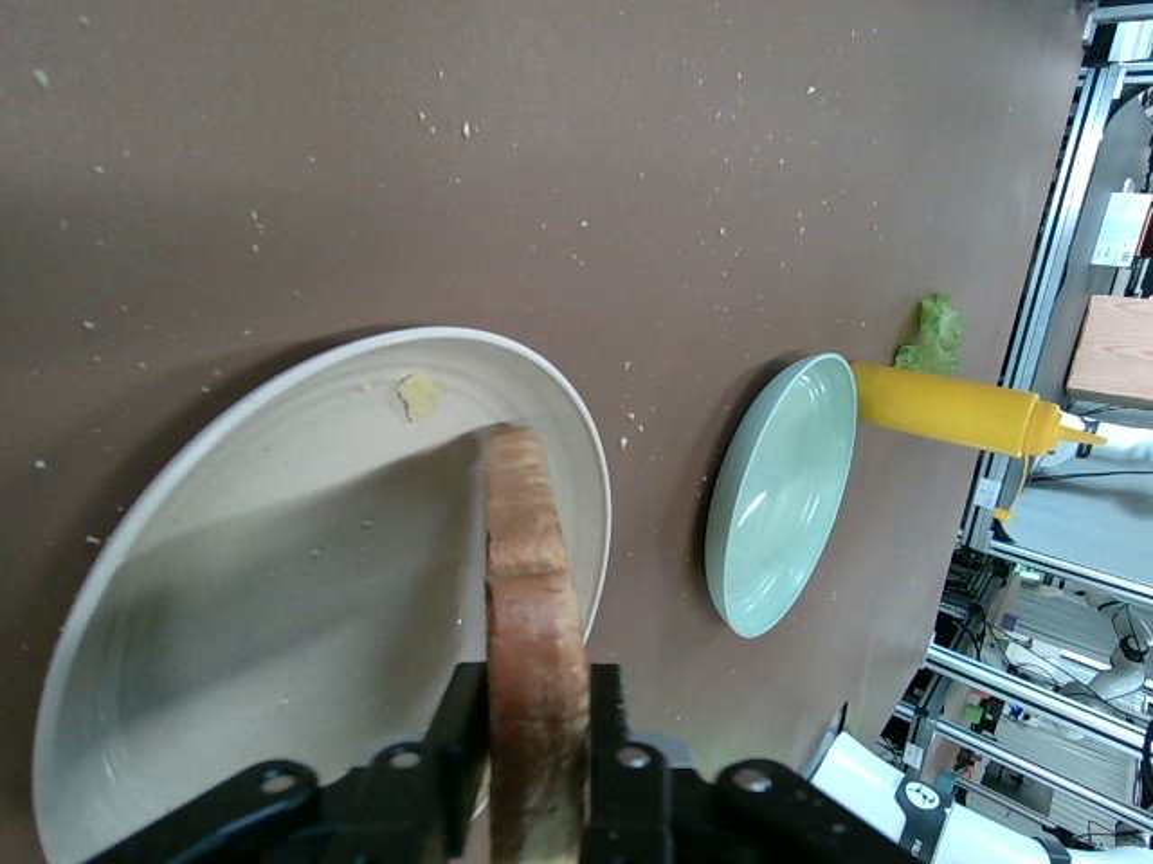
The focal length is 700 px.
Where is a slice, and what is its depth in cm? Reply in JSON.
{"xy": [532, 560], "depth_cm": 17.4}
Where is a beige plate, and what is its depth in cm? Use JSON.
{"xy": [272, 596], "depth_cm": 20.0}
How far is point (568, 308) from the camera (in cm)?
28.3
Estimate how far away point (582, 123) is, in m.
0.26
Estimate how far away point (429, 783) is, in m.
0.11
